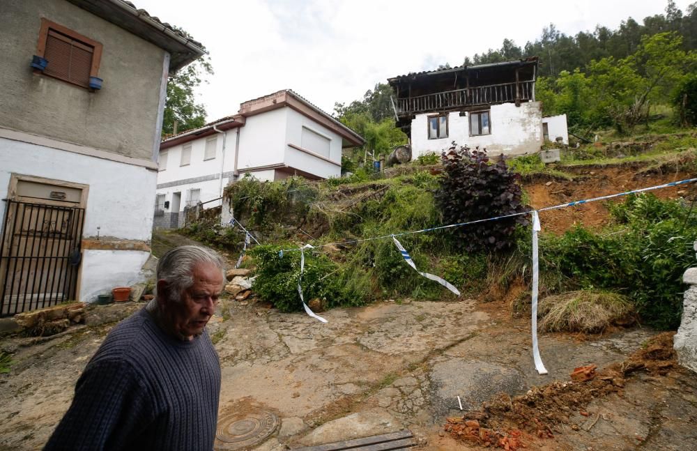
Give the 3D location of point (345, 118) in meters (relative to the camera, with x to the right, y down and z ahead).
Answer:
(-0.30, -10.42, 30.33)

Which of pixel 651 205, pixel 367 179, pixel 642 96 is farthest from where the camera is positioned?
pixel 642 96

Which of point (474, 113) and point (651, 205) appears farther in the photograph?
point (474, 113)

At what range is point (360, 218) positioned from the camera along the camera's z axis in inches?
361

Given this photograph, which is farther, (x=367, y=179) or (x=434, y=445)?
(x=367, y=179)

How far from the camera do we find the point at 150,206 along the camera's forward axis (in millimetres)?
7438

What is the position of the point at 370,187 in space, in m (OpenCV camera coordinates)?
(0.75, -1.31, 10.70)

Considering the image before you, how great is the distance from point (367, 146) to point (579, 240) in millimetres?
21873

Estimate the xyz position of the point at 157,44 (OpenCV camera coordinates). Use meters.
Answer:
(-4.82, -4.57, 7.88)

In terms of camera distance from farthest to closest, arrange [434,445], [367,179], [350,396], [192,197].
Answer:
[192,197]
[367,179]
[350,396]
[434,445]

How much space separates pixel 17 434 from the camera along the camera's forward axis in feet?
9.86

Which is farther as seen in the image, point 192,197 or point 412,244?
point 192,197

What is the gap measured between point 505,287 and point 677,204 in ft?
11.2

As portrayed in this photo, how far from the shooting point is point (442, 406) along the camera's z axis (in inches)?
115

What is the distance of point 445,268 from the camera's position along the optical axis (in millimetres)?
6586

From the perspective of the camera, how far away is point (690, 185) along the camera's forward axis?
837 cm

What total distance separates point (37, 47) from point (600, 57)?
48.6 m

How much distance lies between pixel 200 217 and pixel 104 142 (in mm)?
7892

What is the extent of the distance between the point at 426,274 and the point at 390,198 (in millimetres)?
3209

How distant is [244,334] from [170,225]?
1449 centimetres

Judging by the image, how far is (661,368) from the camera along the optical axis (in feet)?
9.89

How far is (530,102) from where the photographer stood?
15695 millimetres

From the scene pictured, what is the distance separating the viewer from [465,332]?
4.61 m
